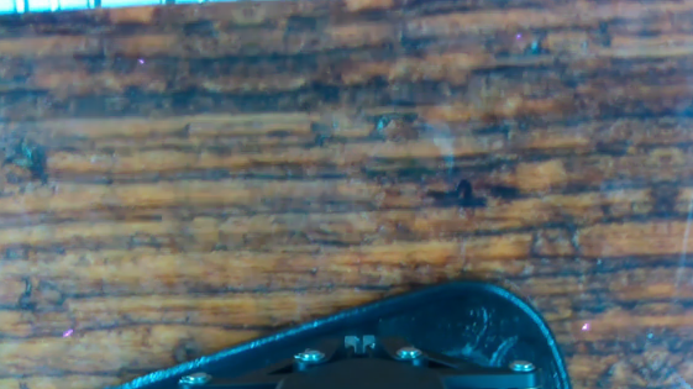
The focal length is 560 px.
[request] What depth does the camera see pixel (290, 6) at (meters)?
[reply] Roughly 0.285 meters
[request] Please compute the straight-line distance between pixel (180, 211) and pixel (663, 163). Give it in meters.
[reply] Roughly 0.253 meters
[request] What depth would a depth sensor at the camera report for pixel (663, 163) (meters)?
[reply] Roughly 0.277 meters
